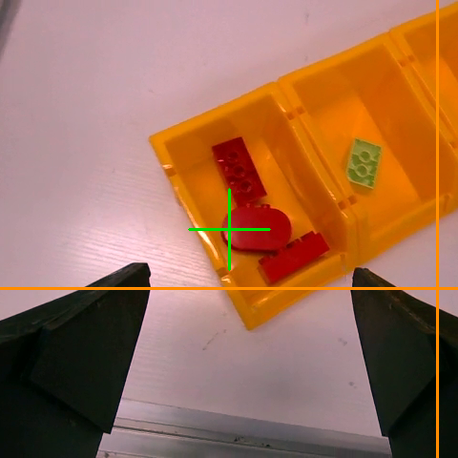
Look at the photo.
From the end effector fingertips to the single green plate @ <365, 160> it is 271 mm.
